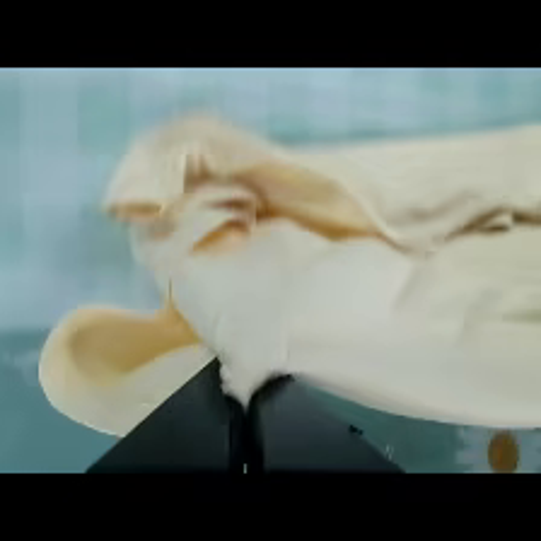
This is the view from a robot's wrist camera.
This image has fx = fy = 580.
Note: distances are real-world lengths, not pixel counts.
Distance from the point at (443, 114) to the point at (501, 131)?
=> 74 mm.
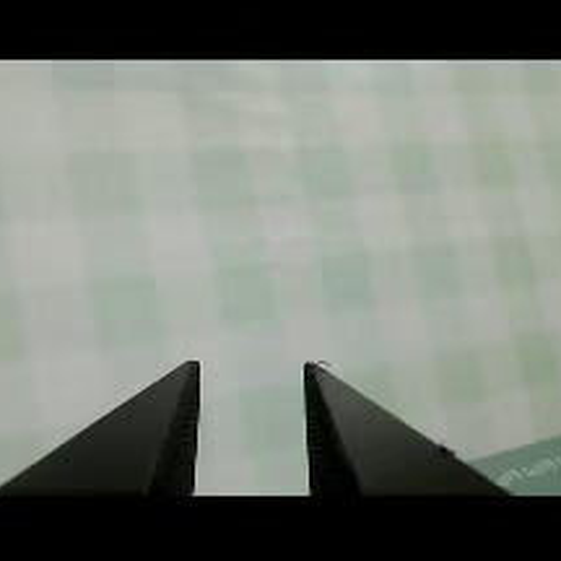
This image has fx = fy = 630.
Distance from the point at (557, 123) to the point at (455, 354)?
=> 241 mm.
